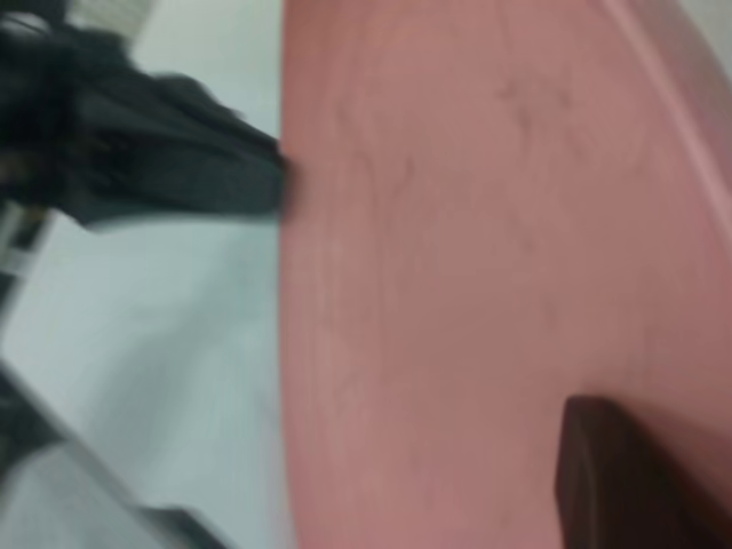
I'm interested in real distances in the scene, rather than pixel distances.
The distance separating point column 212, row 262 and point column 84, row 379 is roughly 17 centimetres.
Measured point to point, point column 249, row 374 and point column 244, row 103 are 23 centimetres apart.
Comparing how far point column 212, row 262 and point column 252, row 499 are from the camera, the nearer is point column 252, row 499.
Looking at point column 84, row 379 and point column 249, row 374, the camera sits closer to point column 249, row 374.
Between point column 58, row 243 and point column 244, row 103, the one that comes first in depth is point column 244, row 103.
The distance between the lens and point column 249, row 342 is 48 centimetres.
From point column 249, row 342 to point column 58, row 243 it is 34 centimetres.
